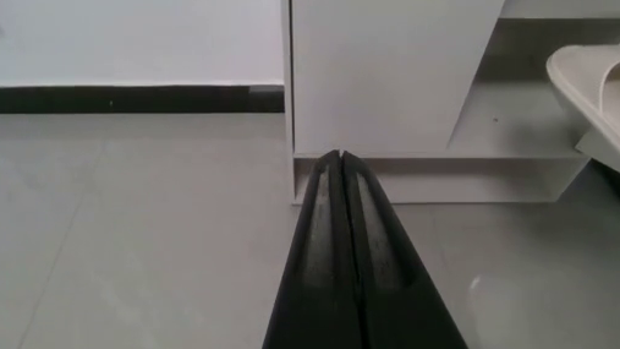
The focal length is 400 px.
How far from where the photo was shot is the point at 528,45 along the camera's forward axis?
0.634 m

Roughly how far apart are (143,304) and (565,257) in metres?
0.598

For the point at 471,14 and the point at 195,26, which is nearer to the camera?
the point at 471,14

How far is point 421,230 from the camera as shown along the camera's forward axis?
59.4 cm

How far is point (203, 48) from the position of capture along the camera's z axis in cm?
62.9

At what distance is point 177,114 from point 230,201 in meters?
0.215

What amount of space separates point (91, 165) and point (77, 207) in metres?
0.078

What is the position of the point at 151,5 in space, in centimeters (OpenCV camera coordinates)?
(-23.3, -24.6, 57.7)

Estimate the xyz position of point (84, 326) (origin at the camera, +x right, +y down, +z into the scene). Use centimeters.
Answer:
(-28.6, 19.2, 49.0)

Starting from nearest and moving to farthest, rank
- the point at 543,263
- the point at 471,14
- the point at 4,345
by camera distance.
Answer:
the point at 471,14 → the point at 4,345 → the point at 543,263

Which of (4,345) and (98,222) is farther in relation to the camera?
(98,222)

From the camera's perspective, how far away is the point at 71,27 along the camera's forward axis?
1.956ft

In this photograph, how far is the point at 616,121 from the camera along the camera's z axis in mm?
292

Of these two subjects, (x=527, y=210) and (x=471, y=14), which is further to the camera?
(x=527, y=210)

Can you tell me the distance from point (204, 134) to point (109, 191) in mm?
177

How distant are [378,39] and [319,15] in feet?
0.211

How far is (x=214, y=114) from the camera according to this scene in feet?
2.318

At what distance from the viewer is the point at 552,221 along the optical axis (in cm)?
61.4

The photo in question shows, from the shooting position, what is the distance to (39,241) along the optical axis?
21.96 inches

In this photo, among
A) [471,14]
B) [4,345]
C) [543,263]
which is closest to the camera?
[471,14]

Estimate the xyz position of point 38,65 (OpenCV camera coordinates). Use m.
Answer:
(-0.444, -0.178, 0.639)

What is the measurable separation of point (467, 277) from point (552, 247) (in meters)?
0.148

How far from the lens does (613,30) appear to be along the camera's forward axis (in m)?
0.480
